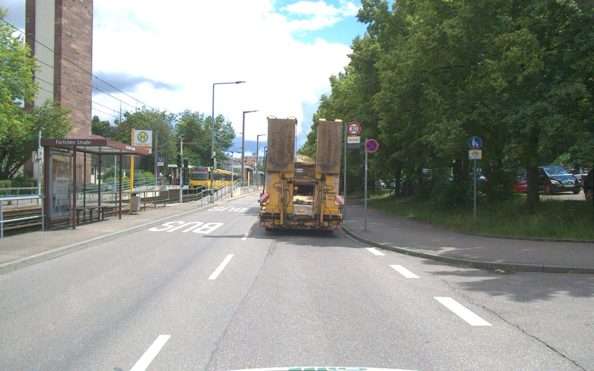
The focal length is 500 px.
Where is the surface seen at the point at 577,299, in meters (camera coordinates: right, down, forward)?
(3.81, 1.54, 6.91)

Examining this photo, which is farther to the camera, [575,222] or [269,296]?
[575,222]

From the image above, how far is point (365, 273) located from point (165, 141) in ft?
225

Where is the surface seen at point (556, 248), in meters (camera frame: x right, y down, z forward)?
(5.77, 1.42, 11.32)

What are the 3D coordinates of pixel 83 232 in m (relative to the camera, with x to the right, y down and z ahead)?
(-5.79, 1.28, 13.26)

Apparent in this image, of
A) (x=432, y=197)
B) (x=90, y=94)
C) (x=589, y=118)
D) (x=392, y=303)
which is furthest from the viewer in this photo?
(x=90, y=94)

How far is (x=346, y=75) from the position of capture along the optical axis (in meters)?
42.7

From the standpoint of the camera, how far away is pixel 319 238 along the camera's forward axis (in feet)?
50.6

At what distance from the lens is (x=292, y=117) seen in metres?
14.2

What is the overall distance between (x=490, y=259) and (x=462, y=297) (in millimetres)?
3605

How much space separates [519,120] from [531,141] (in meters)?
0.62

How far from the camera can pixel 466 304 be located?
6.71 meters

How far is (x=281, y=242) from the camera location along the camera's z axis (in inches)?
541

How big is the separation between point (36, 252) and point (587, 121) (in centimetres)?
1294

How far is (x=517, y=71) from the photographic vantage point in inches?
562

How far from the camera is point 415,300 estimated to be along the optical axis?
22.8 ft

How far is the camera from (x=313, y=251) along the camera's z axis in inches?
471

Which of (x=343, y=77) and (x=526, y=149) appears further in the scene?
(x=343, y=77)

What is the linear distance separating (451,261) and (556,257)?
2.03m

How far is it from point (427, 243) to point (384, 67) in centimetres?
916

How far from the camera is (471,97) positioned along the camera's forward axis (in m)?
16.2

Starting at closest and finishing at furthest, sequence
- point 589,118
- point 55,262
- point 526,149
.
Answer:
point 55,262
point 589,118
point 526,149

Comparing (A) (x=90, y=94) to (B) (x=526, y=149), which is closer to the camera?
(B) (x=526, y=149)
